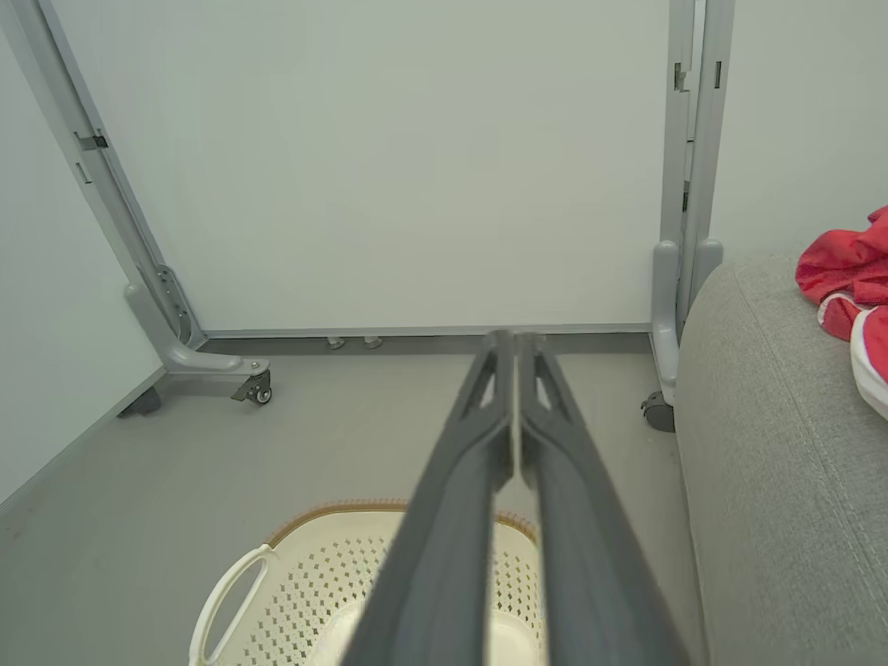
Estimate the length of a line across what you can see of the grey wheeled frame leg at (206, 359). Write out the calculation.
Real size ≈ 27.9 cm
Opposite edges: (136, 317), (269, 398)
Apparent size = √((269 − 136)² + (398 − 317)²) = 156 px
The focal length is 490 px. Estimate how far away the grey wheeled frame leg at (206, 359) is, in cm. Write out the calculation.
Depth = focal length × real size ÷ apparent size = 490 × 27.9 ÷ 156 = 87.6 cm
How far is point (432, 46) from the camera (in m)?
0.707
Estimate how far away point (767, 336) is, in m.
0.396
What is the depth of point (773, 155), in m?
0.709
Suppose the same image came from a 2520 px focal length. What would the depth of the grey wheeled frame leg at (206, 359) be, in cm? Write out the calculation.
Depth = focal length × real size ÷ apparent size = 2520 × 27.9 ÷ 156 = 450.7 cm
